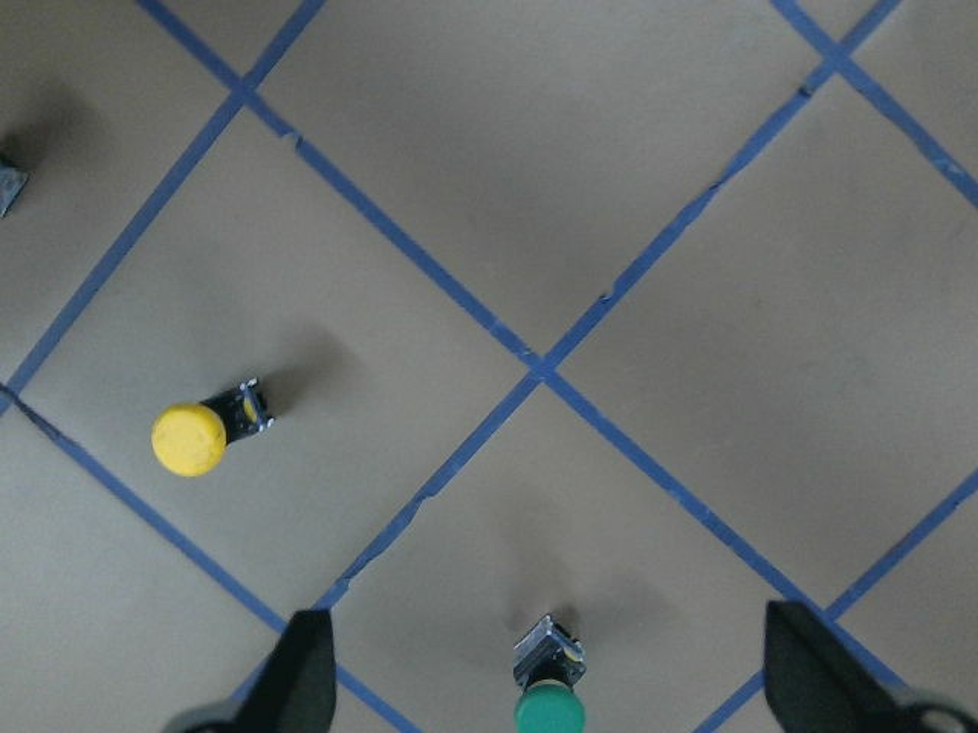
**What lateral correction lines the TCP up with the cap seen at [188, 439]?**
Left: 6.7 inches

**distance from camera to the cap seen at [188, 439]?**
14.4 inches

